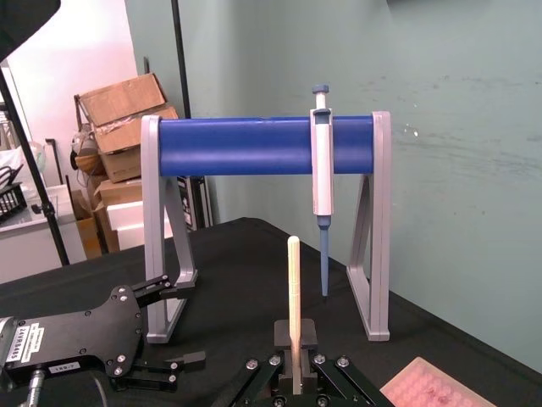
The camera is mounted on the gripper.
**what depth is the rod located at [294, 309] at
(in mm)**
155 mm

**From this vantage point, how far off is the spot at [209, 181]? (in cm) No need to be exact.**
172 cm

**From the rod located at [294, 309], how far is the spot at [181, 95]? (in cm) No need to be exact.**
181 cm

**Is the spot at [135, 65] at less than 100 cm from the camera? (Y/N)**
N

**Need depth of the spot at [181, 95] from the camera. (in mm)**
1771 mm

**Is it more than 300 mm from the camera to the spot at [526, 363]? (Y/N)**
Y

